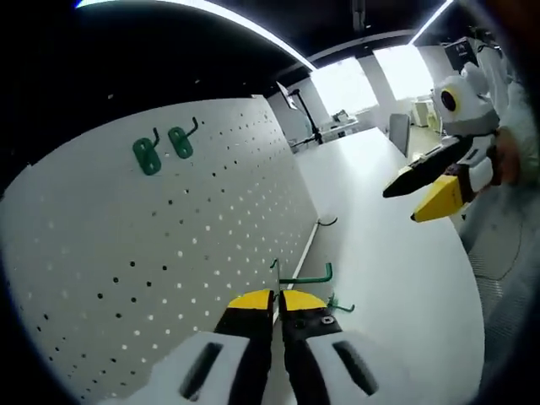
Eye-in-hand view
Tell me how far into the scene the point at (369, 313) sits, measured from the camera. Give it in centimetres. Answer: 20
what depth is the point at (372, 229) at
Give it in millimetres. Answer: 369
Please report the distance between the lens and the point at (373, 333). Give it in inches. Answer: 7
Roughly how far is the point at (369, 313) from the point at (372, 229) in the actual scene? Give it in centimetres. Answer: 22
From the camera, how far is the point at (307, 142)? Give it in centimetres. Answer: 202
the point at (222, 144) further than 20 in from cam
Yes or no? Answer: No
